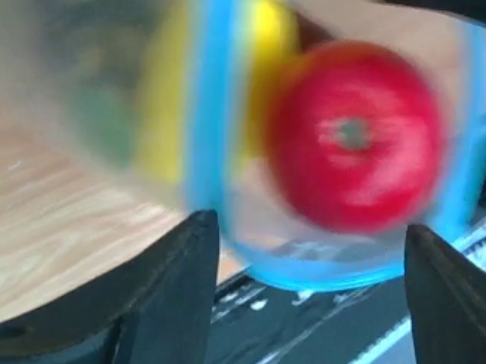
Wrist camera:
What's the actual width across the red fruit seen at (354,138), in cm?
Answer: 7.0 cm.
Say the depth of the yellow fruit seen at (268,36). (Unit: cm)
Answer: 24.9 cm.
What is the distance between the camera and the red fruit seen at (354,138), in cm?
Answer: 22.1 cm.
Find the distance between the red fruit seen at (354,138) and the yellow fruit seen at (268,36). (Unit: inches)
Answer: 2.5 in.
